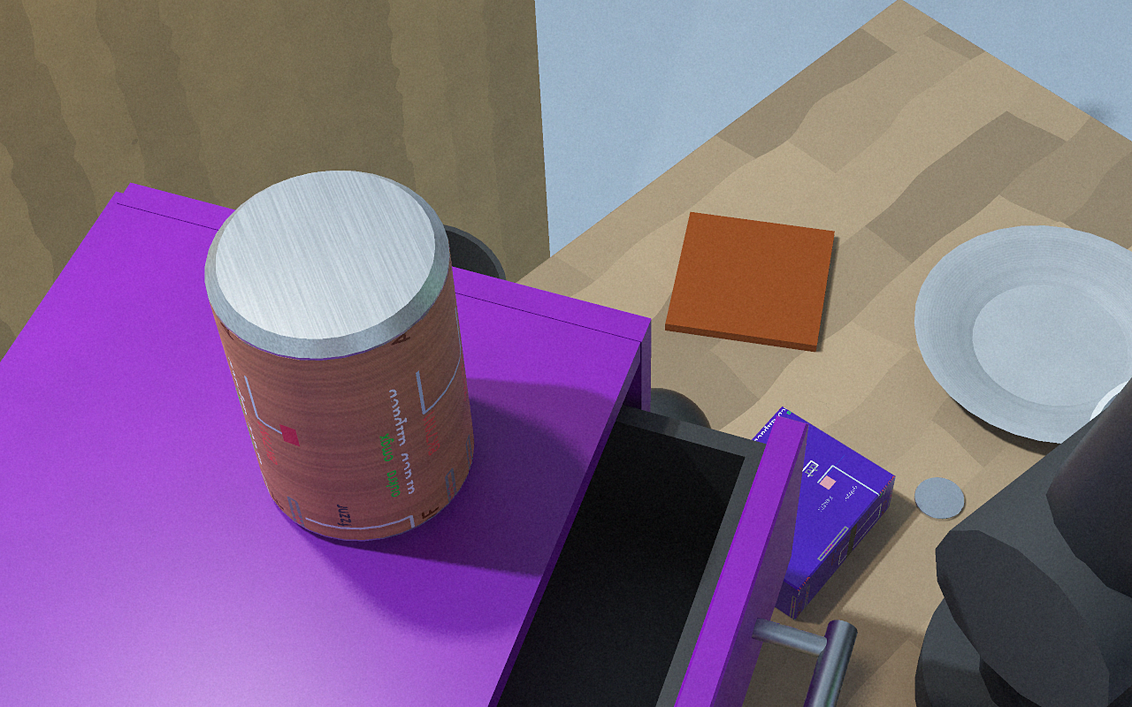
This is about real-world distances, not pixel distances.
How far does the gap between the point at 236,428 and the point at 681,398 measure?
0.281 metres

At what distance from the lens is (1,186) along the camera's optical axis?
115.7 cm

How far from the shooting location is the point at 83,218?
1227 millimetres

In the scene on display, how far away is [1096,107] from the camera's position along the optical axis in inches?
83.12

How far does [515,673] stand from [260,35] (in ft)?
2.231

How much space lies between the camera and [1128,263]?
94.4cm

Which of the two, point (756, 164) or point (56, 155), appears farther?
point (56, 155)

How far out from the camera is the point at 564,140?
6.909 feet

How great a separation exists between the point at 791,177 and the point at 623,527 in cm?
34.4

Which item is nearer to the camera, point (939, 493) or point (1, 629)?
point (1, 629)

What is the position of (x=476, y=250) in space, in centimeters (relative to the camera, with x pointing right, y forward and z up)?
(-4.3, 85.1, 4.9)

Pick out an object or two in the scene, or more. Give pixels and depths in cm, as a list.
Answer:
- plate (1029, 327): 93.4 cm
- can (345, 351): 51.9 cm

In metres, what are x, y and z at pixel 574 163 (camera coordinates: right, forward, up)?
(0.010, 2.084, 0.221)

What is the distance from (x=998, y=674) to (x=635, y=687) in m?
0.173

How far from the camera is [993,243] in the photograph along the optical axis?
0.956 metres

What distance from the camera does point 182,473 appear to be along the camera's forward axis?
0.624 metres

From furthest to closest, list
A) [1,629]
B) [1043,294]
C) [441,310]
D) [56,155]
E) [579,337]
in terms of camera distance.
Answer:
[56,155] → [1043,294] → [579,337] → [1,629] → [441,310]

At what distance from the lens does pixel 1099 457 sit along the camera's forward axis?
62.6cm
